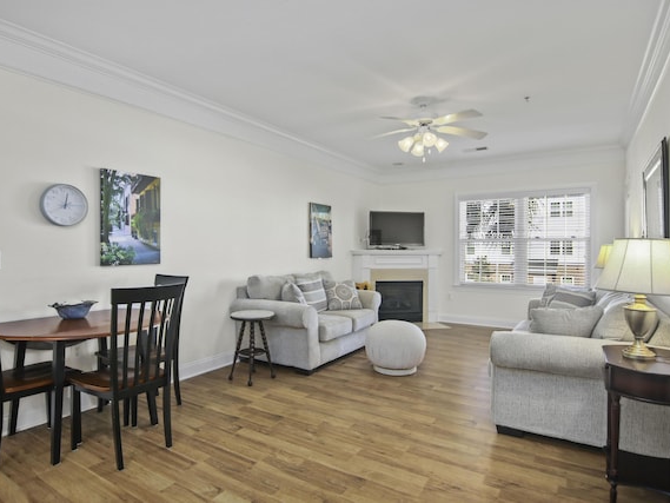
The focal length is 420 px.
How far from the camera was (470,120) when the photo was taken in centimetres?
479

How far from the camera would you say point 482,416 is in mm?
3175

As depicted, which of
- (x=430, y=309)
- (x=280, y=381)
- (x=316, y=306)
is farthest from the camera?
(x=430, y=309)

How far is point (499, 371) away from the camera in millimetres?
2821

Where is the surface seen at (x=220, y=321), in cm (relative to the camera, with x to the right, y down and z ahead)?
(-121, 73, 440)

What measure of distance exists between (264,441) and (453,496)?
4.02 feet

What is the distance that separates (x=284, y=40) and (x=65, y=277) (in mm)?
2356

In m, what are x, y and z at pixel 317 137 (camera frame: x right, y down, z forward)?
(-0.23, -1.47, 5.39)

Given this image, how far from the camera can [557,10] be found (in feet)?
8.43

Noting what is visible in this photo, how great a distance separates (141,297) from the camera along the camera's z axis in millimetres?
2393

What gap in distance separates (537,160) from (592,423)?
4.71m

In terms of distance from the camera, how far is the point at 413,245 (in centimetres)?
717

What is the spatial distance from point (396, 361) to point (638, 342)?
2168 millimetres

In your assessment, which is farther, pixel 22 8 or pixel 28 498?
pixel 22 8

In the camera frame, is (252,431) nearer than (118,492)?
No

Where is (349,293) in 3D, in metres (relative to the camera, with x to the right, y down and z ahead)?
(0.17, 0.53, 5.25)

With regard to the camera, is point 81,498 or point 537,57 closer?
point 81,498

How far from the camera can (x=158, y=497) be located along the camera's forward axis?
6.95 feet

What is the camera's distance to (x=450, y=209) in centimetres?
711

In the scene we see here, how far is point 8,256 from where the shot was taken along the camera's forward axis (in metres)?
2.79

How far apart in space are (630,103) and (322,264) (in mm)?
3995

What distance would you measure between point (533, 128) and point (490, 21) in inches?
108

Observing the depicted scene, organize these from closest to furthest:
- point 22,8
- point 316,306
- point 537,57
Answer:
point 22,8
point 537,57
point 316,306
